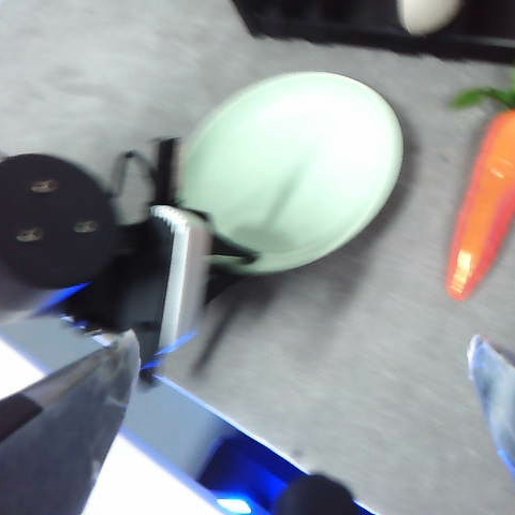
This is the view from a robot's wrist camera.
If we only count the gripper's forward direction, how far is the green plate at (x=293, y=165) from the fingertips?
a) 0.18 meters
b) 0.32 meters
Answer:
b)
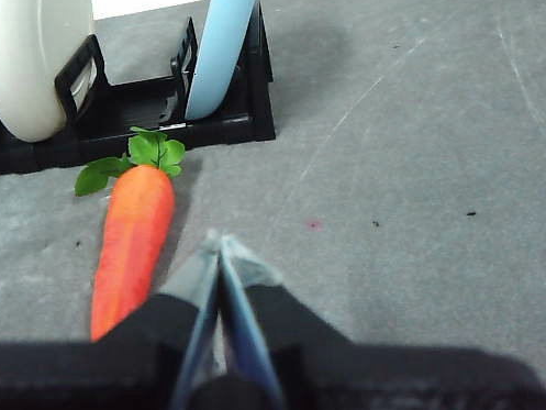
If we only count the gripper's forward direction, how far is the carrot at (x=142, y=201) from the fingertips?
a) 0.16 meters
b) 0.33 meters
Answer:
a)
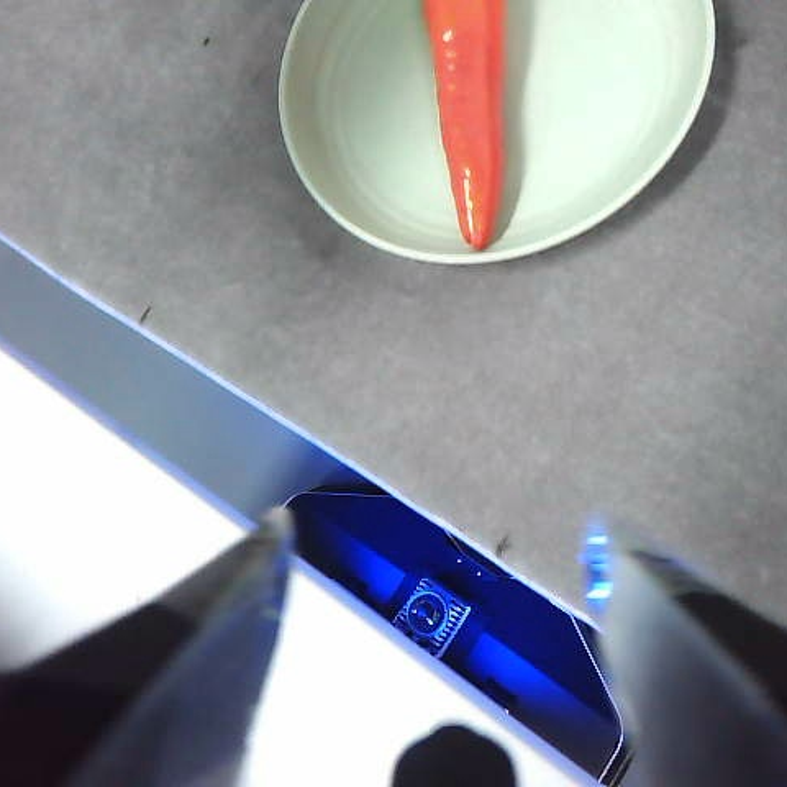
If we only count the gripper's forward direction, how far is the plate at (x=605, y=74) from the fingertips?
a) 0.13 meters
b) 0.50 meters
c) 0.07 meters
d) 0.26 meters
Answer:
d)
